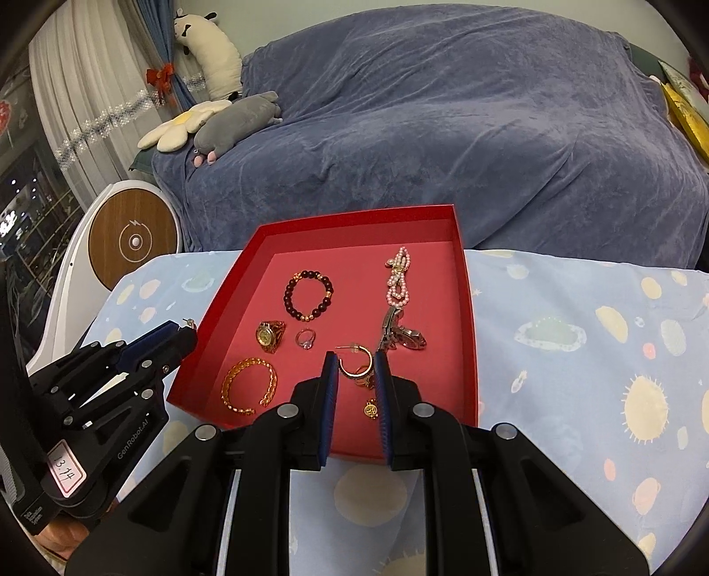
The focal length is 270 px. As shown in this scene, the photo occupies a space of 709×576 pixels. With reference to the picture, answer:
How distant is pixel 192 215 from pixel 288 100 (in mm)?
719

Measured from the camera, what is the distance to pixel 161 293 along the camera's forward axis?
38.1 cm

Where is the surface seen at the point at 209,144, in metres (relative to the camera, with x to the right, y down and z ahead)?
(-0.599, -0.589, 0.893)

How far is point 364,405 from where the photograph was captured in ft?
0.655

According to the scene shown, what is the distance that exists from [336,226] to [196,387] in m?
0.233

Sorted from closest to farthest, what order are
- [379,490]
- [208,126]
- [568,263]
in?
[379,490] → [568,263] → [208,126]

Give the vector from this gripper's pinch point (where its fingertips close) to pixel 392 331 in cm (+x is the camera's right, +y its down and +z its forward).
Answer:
(3.0, 0.0, 9.5)

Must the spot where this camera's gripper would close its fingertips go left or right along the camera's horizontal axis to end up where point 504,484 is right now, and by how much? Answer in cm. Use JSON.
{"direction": "right", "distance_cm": 3.7}

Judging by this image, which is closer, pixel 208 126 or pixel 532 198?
pixel 532 198

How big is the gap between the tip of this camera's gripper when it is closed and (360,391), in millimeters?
92

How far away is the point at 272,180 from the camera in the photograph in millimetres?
810

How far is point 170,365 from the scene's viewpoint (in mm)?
131

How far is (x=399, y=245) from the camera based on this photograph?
0.313 meters

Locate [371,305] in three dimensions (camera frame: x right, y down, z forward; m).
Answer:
(0.016, 0.018, 0.266)

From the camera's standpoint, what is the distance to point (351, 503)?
0.147 meters

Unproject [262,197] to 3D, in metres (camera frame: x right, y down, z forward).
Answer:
(-0.313, -0.307, 0.856)

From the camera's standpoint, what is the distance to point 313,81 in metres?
1.003

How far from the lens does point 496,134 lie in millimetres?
535

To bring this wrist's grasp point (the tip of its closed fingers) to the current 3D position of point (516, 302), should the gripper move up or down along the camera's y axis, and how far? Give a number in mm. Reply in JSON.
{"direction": "up", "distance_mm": 23}

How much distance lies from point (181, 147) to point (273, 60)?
0.675 m

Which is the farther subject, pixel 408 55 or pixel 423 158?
pixel 408 55

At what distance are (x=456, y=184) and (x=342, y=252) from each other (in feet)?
1.501

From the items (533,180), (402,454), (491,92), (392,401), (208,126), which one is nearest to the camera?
(402,454)

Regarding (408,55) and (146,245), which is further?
(146,245)

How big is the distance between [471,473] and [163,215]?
51.19 inches

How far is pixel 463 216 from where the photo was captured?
0.657 meters

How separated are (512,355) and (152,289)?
53.0cm
